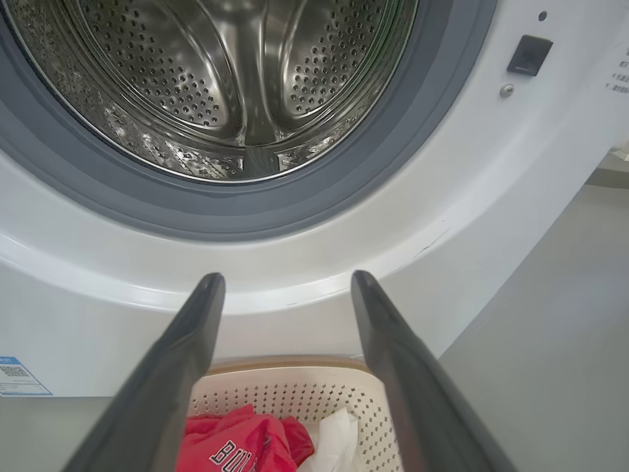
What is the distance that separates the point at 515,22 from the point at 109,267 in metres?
0.357

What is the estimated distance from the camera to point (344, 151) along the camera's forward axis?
27.1 cm

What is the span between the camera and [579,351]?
25.90 inches

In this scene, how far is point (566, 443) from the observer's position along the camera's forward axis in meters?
0.515

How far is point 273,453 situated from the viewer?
273 millimetres

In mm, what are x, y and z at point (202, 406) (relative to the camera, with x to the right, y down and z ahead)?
(-135, 205, 377)

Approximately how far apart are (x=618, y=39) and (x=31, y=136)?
0.377m

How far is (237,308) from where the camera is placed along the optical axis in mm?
326

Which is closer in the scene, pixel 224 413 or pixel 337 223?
pixel 337 223

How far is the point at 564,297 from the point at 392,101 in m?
0.766

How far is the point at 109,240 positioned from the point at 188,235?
0.067 meters

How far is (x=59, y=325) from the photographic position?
302 mm

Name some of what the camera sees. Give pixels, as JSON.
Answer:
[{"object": "drum", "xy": [235, 79]}]

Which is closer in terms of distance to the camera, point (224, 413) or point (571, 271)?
point (224, 413)

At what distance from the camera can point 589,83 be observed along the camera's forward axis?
0.214m

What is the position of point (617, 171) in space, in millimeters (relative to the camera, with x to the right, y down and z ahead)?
(1086, -232, 1202)

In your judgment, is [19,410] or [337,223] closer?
[337,223]

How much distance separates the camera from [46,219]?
23.5 centimetres
